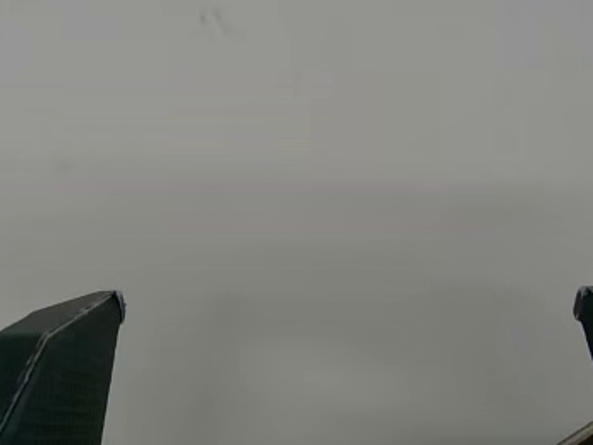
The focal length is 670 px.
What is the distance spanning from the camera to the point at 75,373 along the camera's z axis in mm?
77

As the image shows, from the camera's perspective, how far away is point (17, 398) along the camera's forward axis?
6.3cm

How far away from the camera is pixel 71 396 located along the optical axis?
7.5 cm

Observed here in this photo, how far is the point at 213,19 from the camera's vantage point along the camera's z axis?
189 millimetres

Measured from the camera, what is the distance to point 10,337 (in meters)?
0.07

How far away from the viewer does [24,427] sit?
0.205 ft
